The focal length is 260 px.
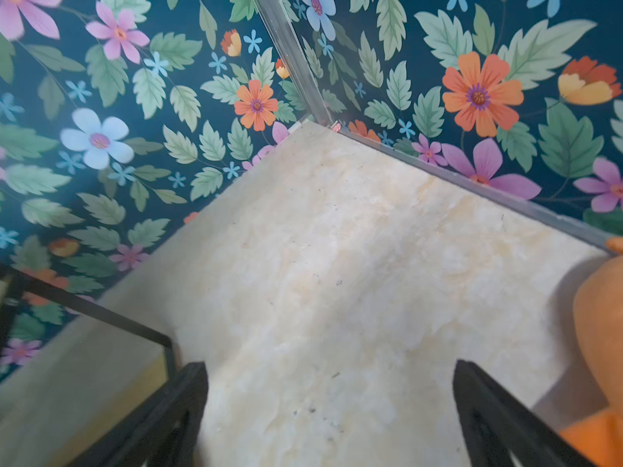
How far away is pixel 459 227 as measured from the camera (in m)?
0.268

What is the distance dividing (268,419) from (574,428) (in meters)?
0.228

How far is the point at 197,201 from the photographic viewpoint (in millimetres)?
539

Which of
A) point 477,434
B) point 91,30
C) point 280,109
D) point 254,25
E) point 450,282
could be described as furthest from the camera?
point 280,109

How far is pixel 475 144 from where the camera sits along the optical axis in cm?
29.6

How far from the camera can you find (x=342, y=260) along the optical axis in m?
0.312

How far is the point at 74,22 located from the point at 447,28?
46.6 centimetres

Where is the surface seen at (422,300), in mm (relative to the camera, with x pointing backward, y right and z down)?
(-244, 105, 59)

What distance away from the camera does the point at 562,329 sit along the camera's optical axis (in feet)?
0.610

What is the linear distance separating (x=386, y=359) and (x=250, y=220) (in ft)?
0.992

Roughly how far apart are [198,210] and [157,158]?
4.64 inches

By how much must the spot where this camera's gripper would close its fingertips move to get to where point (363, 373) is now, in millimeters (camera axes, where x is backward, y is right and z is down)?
(-138, 42, 68)

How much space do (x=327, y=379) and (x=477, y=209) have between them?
222 millimetres

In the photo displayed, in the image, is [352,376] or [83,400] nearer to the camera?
[352,376]

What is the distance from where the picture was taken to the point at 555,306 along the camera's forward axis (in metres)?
0.195

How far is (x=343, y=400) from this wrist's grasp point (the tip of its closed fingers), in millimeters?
162

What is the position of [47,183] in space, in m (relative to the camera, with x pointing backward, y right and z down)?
(-0.424, -0.409, -0.073)

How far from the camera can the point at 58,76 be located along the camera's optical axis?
373 mm

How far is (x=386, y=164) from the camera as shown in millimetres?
370

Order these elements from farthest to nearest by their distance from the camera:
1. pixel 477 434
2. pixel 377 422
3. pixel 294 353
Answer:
pixel 294 353 → pixel 377 422 → pixel 477 434

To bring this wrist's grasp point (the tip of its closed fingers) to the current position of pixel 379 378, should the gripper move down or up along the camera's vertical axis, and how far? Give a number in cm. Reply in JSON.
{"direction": "down", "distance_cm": 6.8}

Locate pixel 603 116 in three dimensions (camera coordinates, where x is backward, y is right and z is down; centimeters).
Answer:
(-19.3, 23.0, -8.6)

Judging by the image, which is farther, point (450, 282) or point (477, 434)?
point (450, 282)

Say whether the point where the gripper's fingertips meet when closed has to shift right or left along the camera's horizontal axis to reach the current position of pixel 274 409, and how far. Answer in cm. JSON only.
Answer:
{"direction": "left", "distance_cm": 4.0}

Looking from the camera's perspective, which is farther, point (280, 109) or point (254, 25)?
point (280, 109)

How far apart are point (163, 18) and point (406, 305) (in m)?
0.495

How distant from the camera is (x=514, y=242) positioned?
0.772 ft
